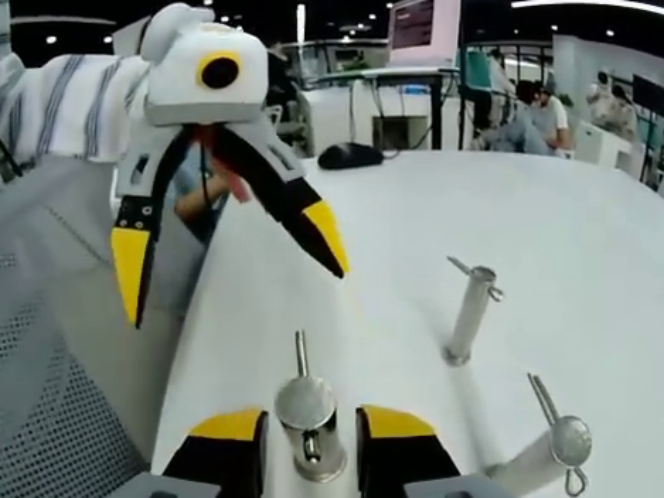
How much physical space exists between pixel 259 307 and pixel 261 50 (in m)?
0.176

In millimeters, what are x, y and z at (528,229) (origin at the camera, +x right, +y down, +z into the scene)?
(226, -27, 292)

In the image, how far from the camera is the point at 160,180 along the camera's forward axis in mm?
154

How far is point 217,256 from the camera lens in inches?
10.90

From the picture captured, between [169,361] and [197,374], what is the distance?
4.5cm

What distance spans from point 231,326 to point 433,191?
30.7 centimetres

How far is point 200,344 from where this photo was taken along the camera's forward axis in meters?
0.183

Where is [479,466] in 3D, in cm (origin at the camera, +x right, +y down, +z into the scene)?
(7.6, 10.2, 10.6)

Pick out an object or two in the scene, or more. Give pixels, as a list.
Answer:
- cotter pin (300, 351)

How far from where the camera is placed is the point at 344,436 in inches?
5.06

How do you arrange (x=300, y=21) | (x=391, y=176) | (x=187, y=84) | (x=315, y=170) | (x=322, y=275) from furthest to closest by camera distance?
(x=300, y=21) > (x=315, y=170) > (x=391, y=176) > (x=322, y=275) > (x=187, y=84)

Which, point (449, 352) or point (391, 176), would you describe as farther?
point (391, 176)

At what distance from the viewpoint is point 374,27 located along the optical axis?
156.87 inches

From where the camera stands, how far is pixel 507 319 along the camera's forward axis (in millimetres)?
187

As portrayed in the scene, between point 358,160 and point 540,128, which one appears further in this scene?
point 540,128

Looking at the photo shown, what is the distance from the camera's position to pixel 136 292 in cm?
12.2

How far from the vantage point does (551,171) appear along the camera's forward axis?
49.1 cm

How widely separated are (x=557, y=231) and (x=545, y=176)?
0.839 ft
